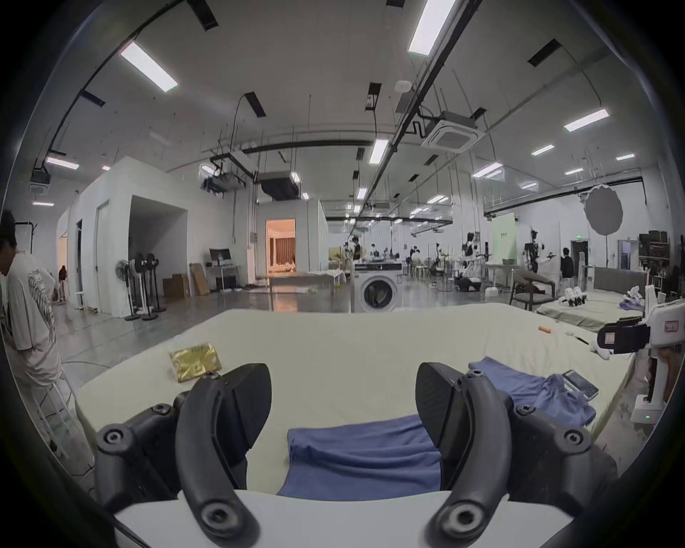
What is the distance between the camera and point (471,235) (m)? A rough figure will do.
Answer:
around 4.7 metres
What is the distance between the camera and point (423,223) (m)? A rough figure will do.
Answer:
around 8.6 metres
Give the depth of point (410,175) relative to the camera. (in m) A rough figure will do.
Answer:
around 8.8 metres
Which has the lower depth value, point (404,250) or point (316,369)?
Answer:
point (316,369)
